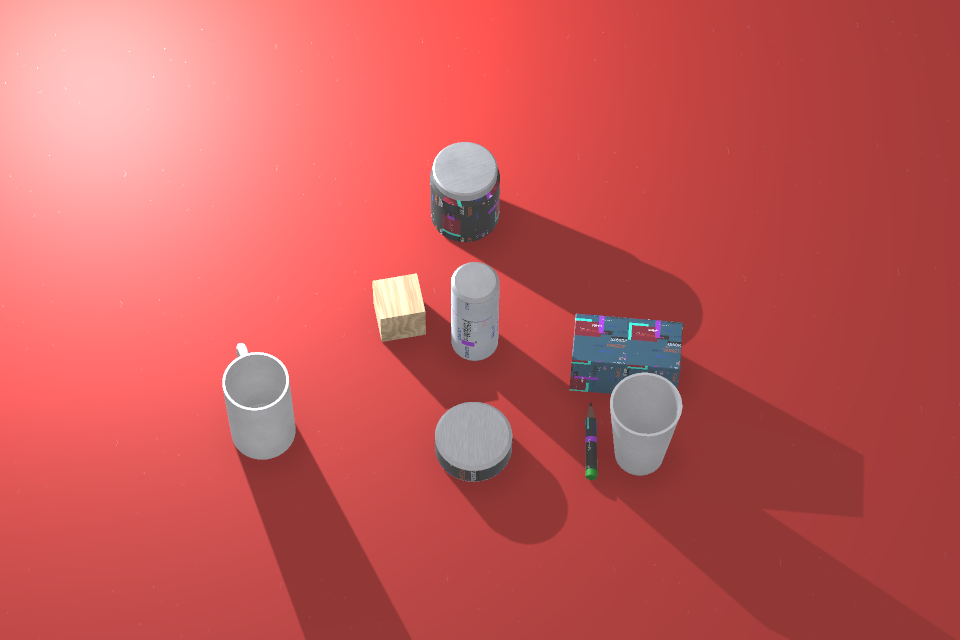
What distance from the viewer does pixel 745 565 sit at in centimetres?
253.4

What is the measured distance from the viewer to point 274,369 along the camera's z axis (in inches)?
100.37

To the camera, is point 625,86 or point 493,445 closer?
point 493,445

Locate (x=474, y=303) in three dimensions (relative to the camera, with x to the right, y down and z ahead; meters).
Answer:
(-0.006, -0.018, 2.547)

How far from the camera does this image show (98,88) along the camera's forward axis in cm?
284.9

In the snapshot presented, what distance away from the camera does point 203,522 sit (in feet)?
8.386

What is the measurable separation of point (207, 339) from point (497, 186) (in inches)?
14.67

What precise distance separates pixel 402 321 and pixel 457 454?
6.98 inches

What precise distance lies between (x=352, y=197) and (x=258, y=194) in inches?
4.36

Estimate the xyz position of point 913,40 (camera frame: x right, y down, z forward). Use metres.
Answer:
(0.533, -0.343, 2.893)

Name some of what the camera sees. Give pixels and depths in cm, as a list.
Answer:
- box (622, 351): 258.7 cm
- marker (591, 444): 259.3 cm

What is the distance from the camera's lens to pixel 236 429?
2554 millimetres

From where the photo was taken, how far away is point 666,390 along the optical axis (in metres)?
2.527

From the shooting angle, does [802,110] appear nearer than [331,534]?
No

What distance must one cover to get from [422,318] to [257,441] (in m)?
0.238

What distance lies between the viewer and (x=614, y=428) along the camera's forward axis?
251.9 centimetres

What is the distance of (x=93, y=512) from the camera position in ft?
8.403
